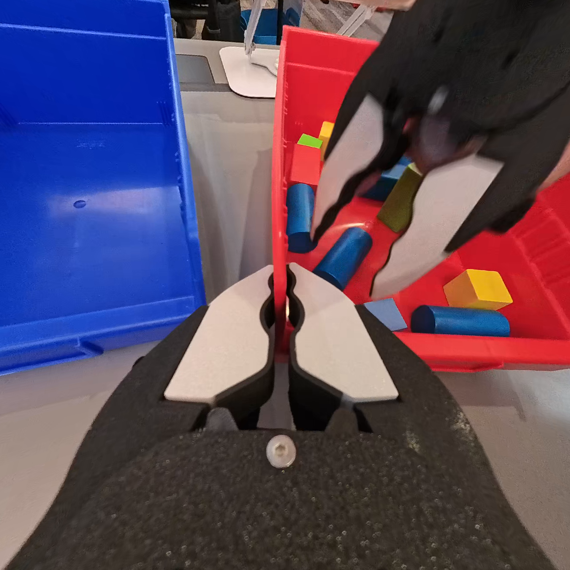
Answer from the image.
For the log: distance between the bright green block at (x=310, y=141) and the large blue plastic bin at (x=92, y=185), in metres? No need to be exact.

About 0.23 m.

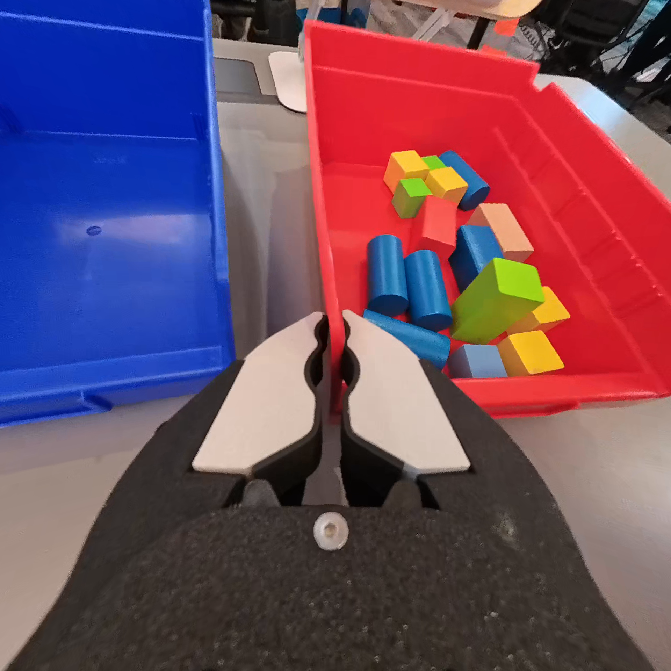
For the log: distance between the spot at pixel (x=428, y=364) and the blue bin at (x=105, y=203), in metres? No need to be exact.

About 0.29 m.

